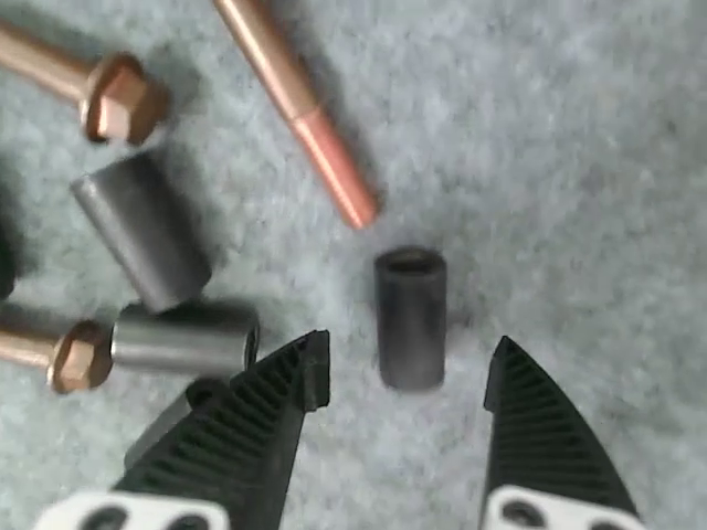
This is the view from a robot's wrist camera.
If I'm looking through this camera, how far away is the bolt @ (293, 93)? roughly 0.110 metres
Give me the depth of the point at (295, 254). roughly 0.135 metres
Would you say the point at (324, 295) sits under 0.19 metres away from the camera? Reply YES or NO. YES
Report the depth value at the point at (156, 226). roughly 0.116 metres
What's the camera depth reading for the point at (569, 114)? roughly 0.120 metres
